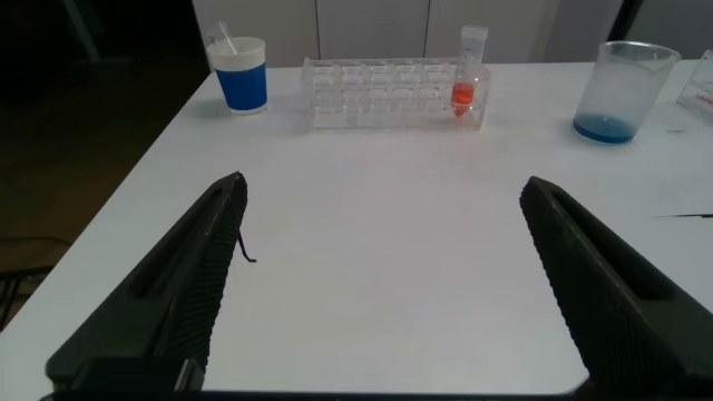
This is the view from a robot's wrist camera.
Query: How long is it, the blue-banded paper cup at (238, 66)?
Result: 110 millimetres
